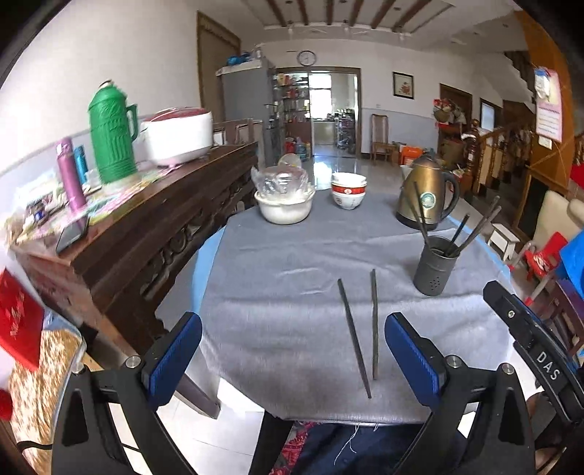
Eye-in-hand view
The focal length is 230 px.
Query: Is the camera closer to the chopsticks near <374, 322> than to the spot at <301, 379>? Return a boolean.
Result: false
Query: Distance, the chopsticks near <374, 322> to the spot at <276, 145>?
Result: 3.27 m
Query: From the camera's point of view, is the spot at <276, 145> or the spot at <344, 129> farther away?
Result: the spot at <344, 129>
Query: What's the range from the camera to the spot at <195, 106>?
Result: 1.92 m
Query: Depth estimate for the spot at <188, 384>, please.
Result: 0.51 m
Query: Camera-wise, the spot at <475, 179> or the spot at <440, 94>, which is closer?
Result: the spot at <475, 179>
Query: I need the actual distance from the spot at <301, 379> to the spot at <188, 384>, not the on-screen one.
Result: 0.44 m
